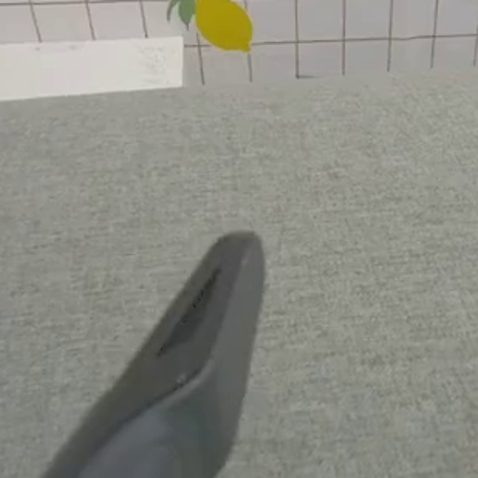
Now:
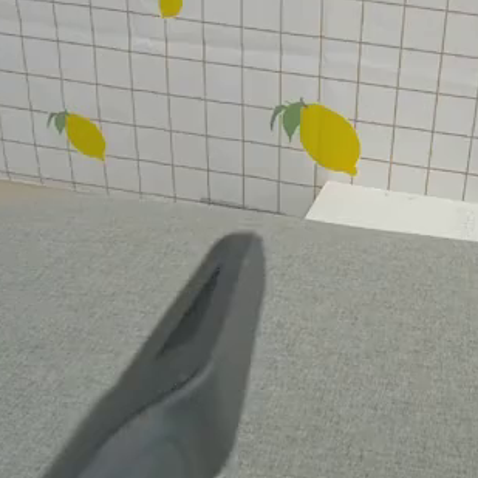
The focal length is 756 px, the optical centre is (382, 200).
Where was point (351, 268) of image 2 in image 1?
out of view
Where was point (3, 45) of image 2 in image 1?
out of view
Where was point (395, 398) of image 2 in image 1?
out of view
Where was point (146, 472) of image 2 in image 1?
on the gripper
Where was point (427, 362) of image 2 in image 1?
out of view
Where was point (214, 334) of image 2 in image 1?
on the gripper
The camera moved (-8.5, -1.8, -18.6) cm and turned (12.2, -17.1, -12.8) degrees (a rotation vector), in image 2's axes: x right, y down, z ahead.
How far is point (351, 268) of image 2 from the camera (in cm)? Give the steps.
Match in image 1: out of view, so can't triangulate
Estimated depth: about 41.7 cm
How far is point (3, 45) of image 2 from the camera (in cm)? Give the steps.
Match in image 1: out of view, so can't triangulate
Estimated depth: about 99.6 cm
